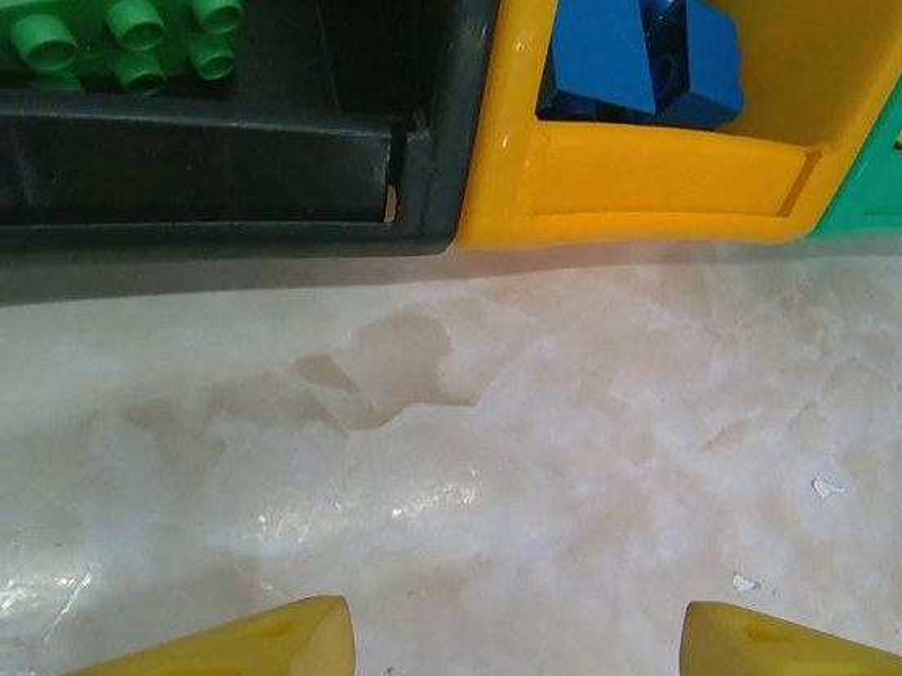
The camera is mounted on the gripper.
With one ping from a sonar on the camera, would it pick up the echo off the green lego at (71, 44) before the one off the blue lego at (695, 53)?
yes
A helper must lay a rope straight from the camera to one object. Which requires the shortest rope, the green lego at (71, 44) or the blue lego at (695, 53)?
the green lego
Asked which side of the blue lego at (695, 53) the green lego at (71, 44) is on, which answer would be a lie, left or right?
right
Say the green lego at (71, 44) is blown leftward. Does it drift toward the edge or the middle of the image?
the edge
